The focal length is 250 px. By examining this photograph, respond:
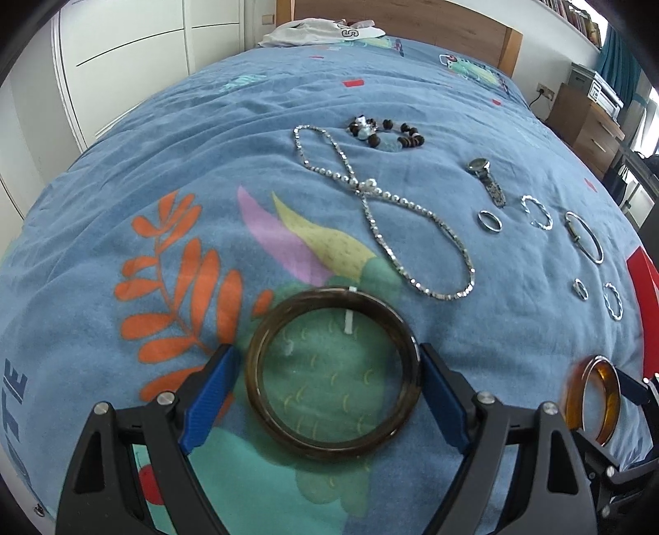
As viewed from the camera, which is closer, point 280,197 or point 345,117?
point 280,197

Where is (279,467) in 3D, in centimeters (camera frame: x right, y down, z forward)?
(-1.8, 7.4, 7.6)

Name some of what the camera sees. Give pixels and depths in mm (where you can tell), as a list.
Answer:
- blue bedspread (248, 135): 187 mm
- dark brown bangle (333, 373)
- wristwatch (488, 181): 176 mm
- silver beaded necklace (383, 214)
- dark beaded bracelet (385, 133)

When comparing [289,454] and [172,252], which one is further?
[172,252]

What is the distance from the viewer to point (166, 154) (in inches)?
7.15

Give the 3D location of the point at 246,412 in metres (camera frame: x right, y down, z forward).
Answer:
(-0.032, 0.055, 0.089)

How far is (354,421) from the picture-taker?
0.286 feet

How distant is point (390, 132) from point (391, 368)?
20.6cm

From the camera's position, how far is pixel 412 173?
0.165 meters

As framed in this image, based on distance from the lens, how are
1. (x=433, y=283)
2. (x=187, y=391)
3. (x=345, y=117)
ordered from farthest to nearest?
(x=345, y=117)
(x=433, y=283)
(x=187, y=391)

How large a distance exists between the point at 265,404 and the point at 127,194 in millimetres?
197

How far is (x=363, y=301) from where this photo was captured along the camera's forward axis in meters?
0.109

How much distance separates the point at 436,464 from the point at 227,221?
16.0 cm

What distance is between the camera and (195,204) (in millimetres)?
142

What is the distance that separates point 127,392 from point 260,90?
35.6 centimetres

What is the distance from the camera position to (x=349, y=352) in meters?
0.102

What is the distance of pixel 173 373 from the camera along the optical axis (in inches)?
3.69

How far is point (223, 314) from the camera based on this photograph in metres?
0.109
